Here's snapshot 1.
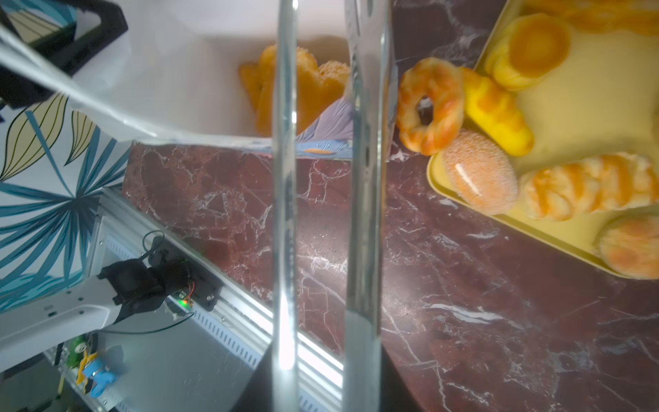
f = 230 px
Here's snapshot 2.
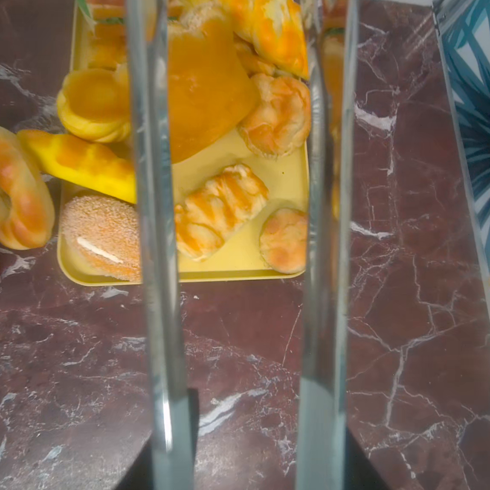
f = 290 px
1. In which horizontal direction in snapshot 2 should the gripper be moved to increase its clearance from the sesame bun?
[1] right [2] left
[1] right
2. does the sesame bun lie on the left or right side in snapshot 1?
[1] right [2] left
[1] right
